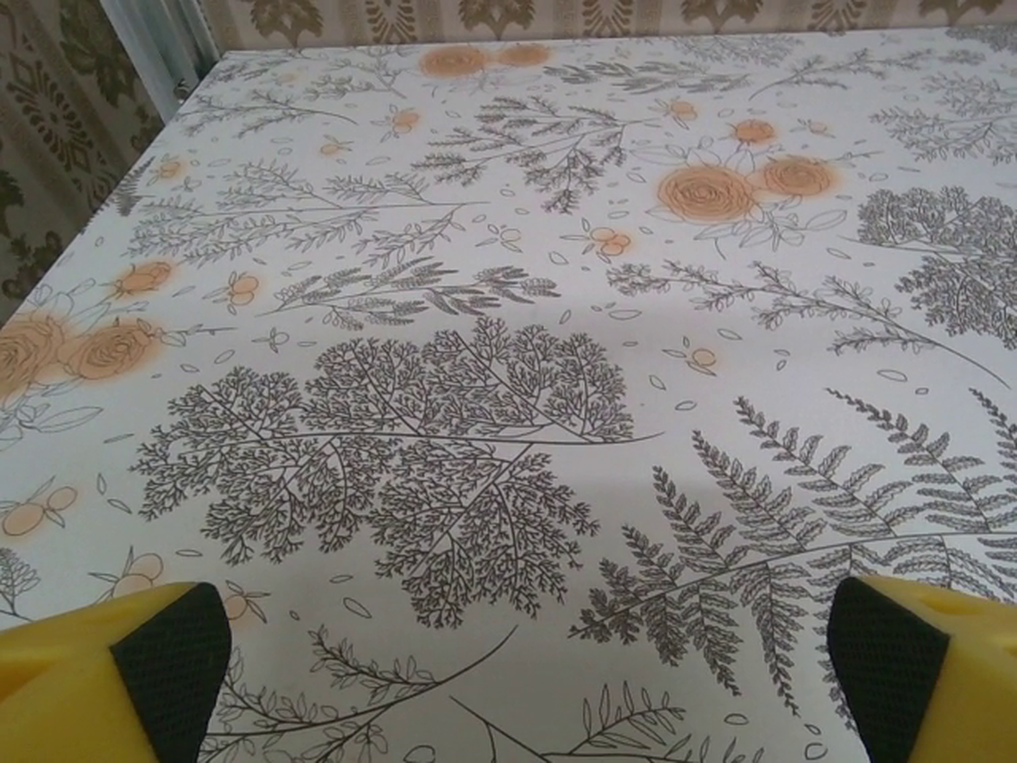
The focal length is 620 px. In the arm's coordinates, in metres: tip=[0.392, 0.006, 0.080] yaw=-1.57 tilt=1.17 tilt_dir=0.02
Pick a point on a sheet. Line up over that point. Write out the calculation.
Sheet: at (528, 366)
Going straight down, the gripper lands at: (539, 716)
Error right in the picture: about -0.001 m
Error up in the picture: about 0.107 m
Picture right, in the arm's axes = (cos(yaw), sin(yaw)) = (cos(-1.57), sin(-1.57)) = (0.001, -1.000)
Picture up, in the arm's axes = (-sin(yaw), cos(yaw)) = (1.000, 0.001)
Move = error right * picture right + error up * picture up = -0.001 * (0.001, -1.000) + 0.107 * (1.000, 0.001) = (0.107, 0.001) m
Target = tip + move = (0.392, 0.006) + (0.107, 0.001) = (0.499, 0.007) m
Length of the move = sqrt(0.107^2 + 0.001^2) = 0.107 m
Lined up to begin with (within 0.02 m)? 0.107 >= 0.02, so no
